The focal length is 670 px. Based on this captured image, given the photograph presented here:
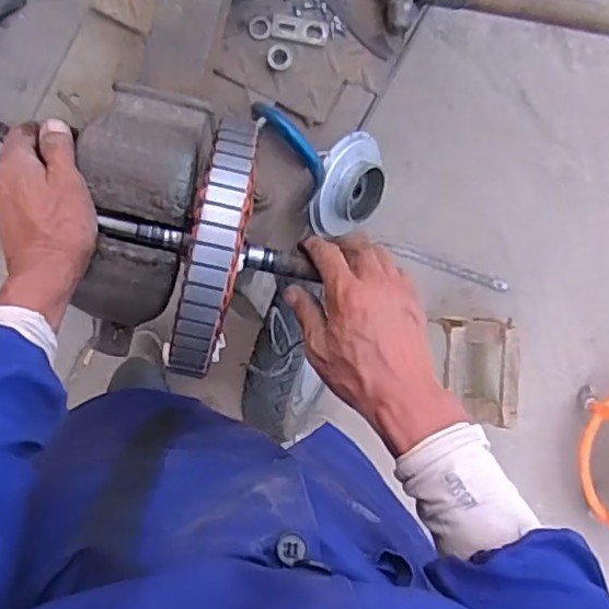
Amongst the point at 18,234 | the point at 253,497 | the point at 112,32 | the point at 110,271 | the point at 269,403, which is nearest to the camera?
the point at 253,497

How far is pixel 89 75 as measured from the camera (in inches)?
27.45

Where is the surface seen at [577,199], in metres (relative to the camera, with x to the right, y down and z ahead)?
(0.623, -0.240, 1.569)

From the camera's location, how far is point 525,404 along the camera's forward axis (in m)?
1.525

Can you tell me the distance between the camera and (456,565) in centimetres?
40.7

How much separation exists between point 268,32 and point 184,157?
0.259m

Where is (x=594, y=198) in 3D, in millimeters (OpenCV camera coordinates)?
(663, -244, 1578)

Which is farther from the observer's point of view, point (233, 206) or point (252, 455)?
point (252, 455)

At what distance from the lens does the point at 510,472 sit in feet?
5.105

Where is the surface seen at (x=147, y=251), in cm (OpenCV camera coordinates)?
(-12.4, -4.2, 51.5)

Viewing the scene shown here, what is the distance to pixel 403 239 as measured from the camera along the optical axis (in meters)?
1.540

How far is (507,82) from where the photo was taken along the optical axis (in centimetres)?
150.8

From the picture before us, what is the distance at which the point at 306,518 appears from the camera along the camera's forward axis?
398 millimetres

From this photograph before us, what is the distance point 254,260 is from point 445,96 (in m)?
1.110

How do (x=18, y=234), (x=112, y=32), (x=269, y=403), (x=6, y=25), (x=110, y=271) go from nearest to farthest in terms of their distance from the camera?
(x=18, y=234), (x=110, y=271), (x=112, y=32), (x=269, y=403), (x=6, y=25)

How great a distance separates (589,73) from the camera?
1.571 m

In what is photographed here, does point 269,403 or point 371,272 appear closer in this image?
point 371,272

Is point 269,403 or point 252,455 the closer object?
point 252,455

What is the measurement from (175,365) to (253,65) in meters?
0.376

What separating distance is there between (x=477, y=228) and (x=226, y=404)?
2.232 ft

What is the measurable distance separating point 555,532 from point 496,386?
3.237 feet

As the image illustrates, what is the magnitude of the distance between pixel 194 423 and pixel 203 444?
0.067 metres

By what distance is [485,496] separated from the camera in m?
0.427
